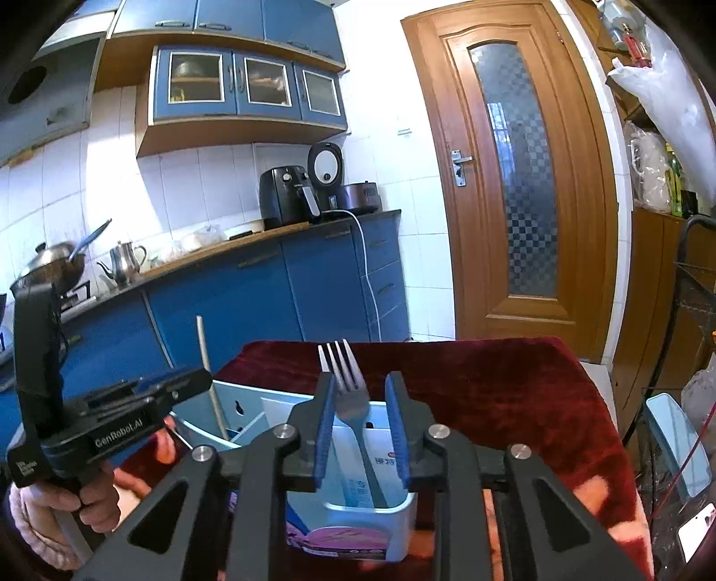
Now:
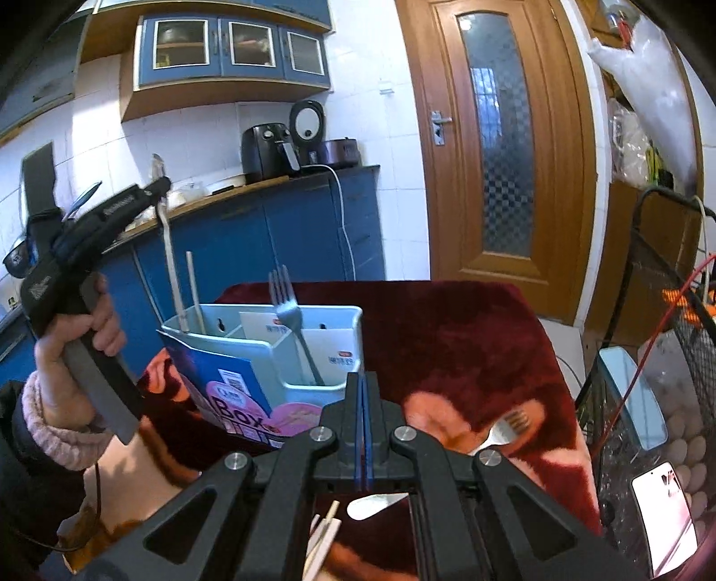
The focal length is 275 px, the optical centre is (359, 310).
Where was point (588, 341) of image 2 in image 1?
[617, 378]
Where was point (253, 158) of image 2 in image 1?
[272, 202]
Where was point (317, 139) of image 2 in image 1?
[336, 183]
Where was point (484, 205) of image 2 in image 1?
[508, 247]
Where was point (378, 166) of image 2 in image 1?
[399, 211]
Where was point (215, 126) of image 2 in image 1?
[232, 168]
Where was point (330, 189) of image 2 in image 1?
[351, 236]
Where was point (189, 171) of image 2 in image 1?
[206, 213]
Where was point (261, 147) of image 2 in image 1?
[279, 190]
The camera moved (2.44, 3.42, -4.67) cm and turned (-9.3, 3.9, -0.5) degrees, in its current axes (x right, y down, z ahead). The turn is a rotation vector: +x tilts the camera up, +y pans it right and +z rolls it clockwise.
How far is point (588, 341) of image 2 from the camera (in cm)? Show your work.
In image 1: (617, 378)
Lens distortion: too large to triangulate
Estimated depth ≈ 90.3 cm
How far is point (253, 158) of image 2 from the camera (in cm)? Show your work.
In image 1: (272, 202)
Lens distortion: too large to triangulate
Estimated depth ≈ 100.6 cm
